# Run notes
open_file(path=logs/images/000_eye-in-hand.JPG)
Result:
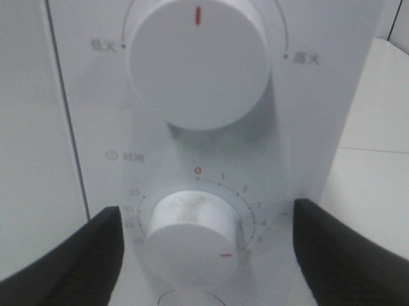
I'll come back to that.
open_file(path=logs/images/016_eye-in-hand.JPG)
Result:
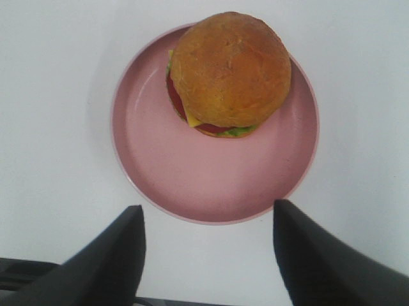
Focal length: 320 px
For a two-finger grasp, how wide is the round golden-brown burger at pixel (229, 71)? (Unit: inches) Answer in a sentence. The round golden-brown burger at pixel (229, 71) is roughly 4.5 inches across.
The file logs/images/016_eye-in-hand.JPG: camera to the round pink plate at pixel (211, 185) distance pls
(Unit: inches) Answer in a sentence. The round pink plate at pixel (211, 185) sits 13.1 inches from the camera.
